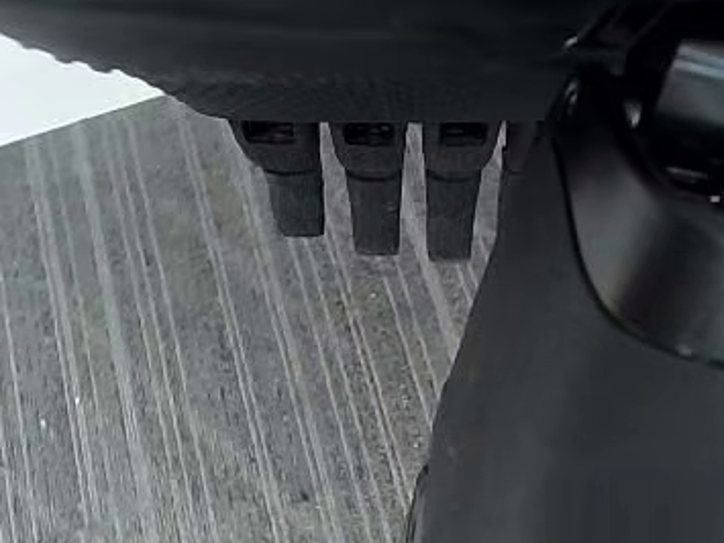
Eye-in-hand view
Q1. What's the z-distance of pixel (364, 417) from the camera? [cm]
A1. Looks like 54.0 cm.

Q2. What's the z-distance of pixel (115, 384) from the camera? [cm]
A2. Looks like 57.3 cm.

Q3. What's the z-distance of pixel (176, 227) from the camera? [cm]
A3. Looks like 59.2 cm.

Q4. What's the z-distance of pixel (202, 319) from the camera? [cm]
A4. Looks like 57.2 cm.

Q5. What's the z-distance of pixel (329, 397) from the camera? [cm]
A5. Looks like 54.6 cm.

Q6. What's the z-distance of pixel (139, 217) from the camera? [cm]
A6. Looks like 59.9 cm.

